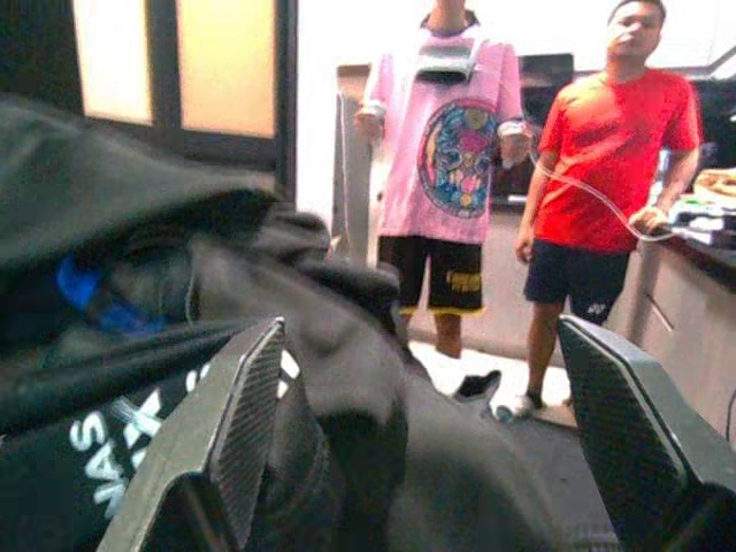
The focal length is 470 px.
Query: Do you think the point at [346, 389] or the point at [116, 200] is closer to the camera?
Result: The point at [346, 389]
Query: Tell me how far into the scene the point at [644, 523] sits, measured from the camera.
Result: Around 7.4 cm
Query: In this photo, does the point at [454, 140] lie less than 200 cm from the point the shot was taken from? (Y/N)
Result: Y
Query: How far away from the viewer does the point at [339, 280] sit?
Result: Around 21.3 cm
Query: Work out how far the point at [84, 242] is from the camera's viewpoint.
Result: Around 16.1 cm
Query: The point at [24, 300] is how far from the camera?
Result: Around 15.6 cm
